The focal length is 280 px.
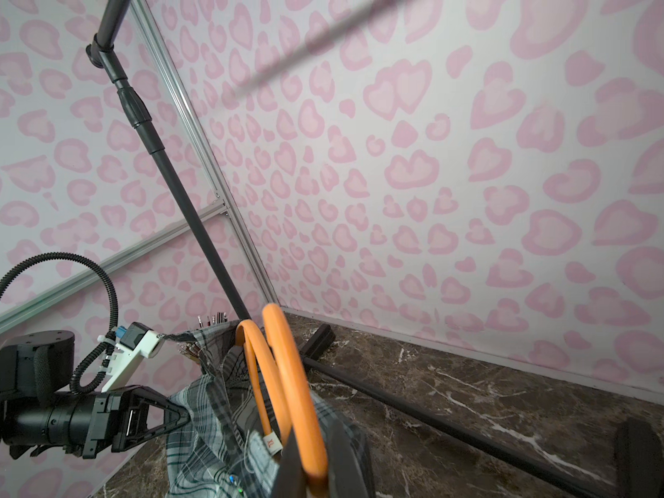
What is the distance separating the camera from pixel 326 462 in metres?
0.066

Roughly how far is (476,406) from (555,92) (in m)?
0.461

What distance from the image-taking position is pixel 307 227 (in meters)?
0.747

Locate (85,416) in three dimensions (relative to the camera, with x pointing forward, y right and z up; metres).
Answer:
(0.318, -0.302, -0.190)

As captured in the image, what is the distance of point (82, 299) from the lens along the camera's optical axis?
2.029 feet

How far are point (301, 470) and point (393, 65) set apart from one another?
523 millimetres

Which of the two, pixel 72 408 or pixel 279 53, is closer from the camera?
pixel 72 408

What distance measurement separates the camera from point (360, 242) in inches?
26.25

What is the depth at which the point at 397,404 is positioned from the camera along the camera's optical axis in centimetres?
51.7

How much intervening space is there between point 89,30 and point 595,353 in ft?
3.934

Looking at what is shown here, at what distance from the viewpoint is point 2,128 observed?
518mm

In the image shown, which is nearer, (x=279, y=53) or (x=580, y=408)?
(x=580, y=408)

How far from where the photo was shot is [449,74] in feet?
1.392

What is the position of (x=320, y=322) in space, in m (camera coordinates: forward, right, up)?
(0.842, -0.039, -0.207)

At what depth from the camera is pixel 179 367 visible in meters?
0.787

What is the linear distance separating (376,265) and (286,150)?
336 mm

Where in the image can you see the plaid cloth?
(219, 431)

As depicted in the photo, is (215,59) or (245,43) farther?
(215,59)
